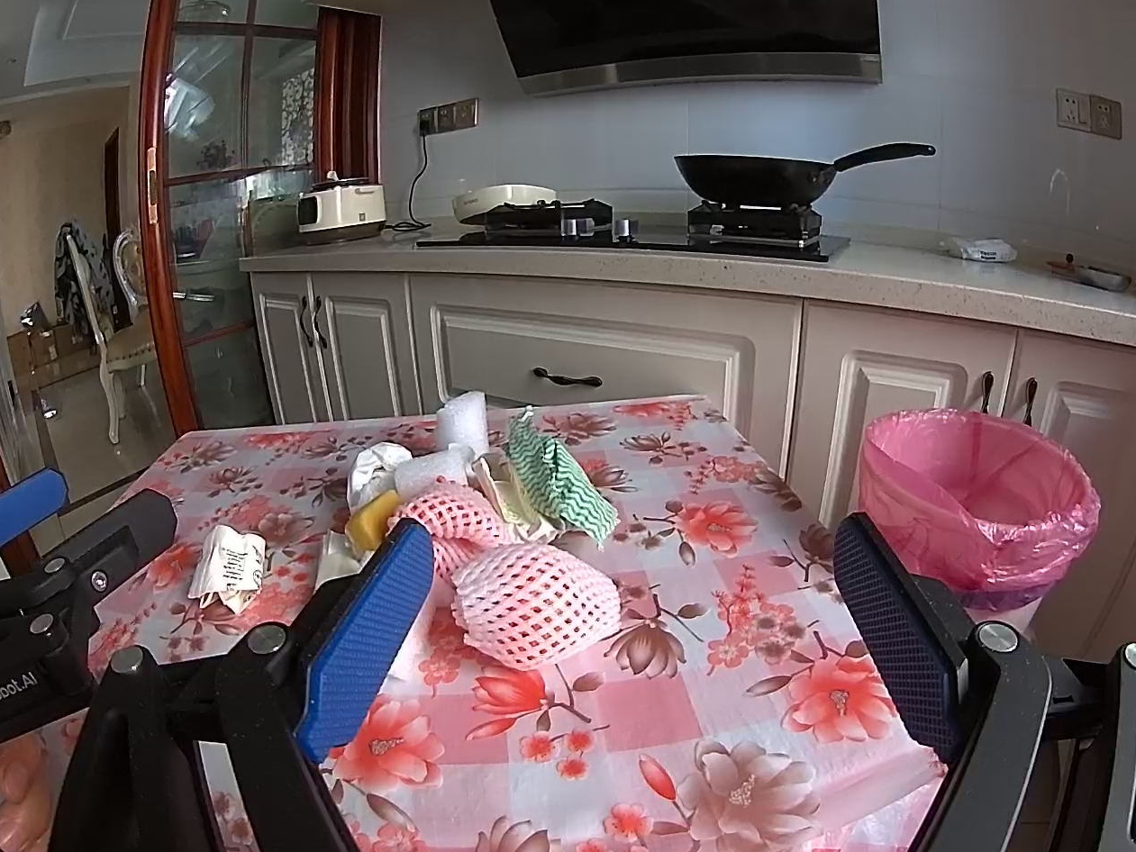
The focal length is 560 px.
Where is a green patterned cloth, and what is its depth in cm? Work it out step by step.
Pixel: (549, 475)
Edge pixels: (529, 503), (578, 464)
Size in pixels = sqrt((578 - 529)^2 + (503 - 464)^2) = 63 px
Actual size ≈ 5.1 cm
Depth = focal length * actual size / size in pixels = 560 * 5.1 / 63 = 45.3 cm
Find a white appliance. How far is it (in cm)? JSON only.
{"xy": [340, 206], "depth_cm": 141.3}
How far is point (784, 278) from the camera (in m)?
0.681
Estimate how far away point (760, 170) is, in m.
0.858
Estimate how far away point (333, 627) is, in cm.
7.6
